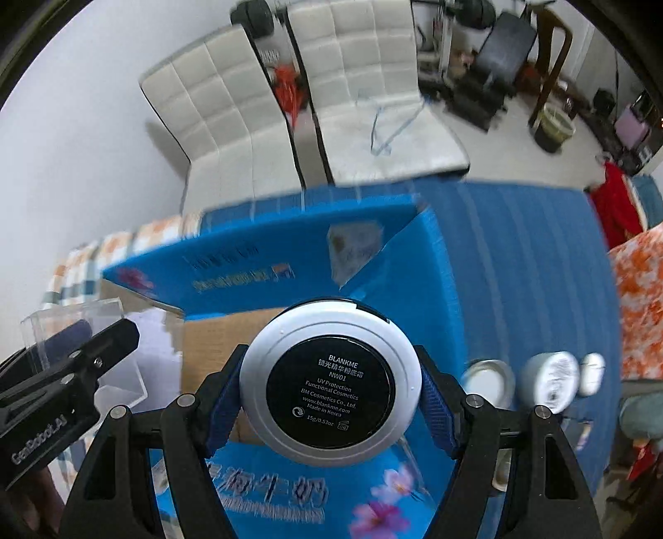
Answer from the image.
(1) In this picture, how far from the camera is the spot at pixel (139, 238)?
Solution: Around 33.3 centimeters
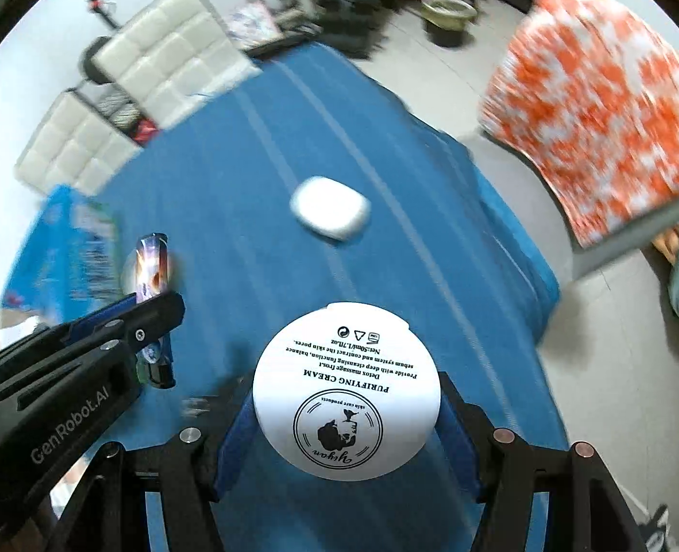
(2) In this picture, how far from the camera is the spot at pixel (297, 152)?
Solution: Around 27.2 centimeters
